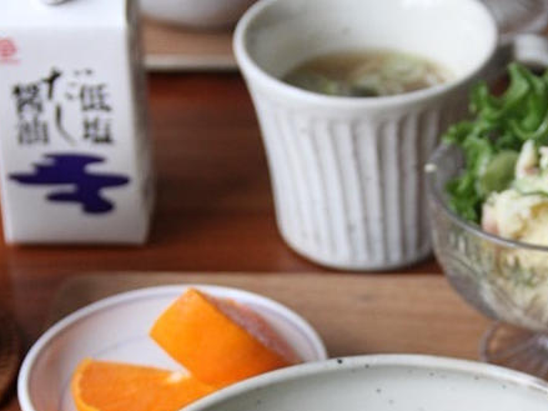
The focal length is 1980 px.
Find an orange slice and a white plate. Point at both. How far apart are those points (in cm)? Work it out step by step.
Orange slice: at (219, 339), depth: about 64.0 cm
White plate: at (129, 345), depth: about 69.3 cm
Gap across the image: about 3.5 cm
Depth gap = 69.3 - 64.0 = 5.3 cm
Total distance = sqrt(gap across the image^2 + depth gap^2) = sqrt(3.5^2 + 5.3^2) = 6.4 cm
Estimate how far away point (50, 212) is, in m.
0.751
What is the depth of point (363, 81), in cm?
75.7
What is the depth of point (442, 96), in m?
0.706
